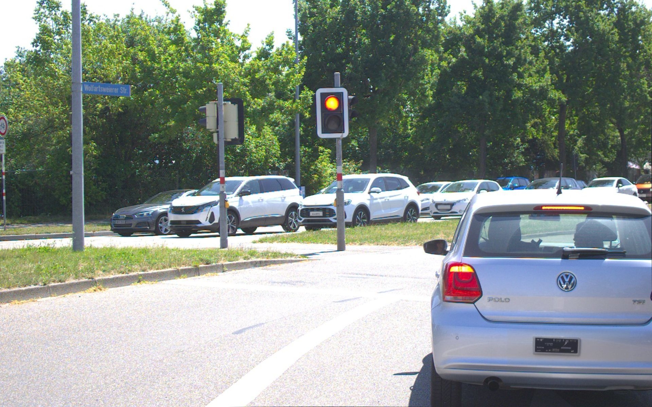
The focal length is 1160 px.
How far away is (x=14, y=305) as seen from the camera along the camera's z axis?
13777 millimetres

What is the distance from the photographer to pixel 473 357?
702 cm

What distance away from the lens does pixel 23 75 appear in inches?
1619

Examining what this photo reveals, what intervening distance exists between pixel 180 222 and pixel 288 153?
21560mm

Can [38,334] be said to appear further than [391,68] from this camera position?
No

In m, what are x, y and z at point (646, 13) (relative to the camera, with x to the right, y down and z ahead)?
(17.08, -9.81, 61.56)

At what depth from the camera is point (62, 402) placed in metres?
7.97

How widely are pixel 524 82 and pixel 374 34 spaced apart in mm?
11379

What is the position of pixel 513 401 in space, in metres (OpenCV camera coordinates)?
(1.22, 1.29, 7.48)

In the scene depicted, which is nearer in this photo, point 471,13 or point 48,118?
point 48,118

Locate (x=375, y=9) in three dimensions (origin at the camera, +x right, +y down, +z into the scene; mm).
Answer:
(2100, -7759, 47768)

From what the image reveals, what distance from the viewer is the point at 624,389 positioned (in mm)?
6856

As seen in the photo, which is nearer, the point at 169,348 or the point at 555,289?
the point at 555,289

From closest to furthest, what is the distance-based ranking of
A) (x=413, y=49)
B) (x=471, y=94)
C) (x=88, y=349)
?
(x=88, y=349), (x=413, y=49), (x=471, y=94)

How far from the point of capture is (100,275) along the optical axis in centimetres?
1579

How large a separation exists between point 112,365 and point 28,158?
35366 mm

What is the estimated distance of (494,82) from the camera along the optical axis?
57.2m

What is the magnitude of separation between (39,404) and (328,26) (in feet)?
131

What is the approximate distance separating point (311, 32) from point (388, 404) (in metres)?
40.1

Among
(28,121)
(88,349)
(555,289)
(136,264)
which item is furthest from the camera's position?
(28,121)

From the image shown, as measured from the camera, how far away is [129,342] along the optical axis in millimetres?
10844

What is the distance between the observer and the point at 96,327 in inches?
472

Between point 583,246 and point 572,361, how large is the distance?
107 centimetres
